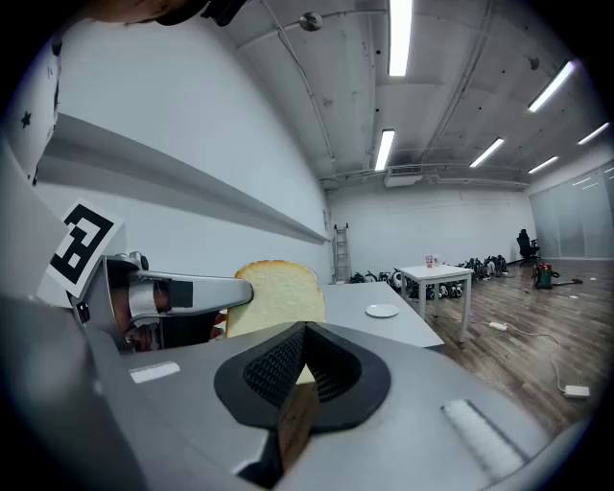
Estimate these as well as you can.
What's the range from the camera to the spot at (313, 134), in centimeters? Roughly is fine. About 212 centimeters
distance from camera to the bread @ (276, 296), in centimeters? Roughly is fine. About 14 centimeters
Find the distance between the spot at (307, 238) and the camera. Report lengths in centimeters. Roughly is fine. About 242 centimeters
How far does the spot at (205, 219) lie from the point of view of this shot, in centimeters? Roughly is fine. About 70 centimeters
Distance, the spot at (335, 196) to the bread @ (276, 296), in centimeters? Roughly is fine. About 439 centimeters
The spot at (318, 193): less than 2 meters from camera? No
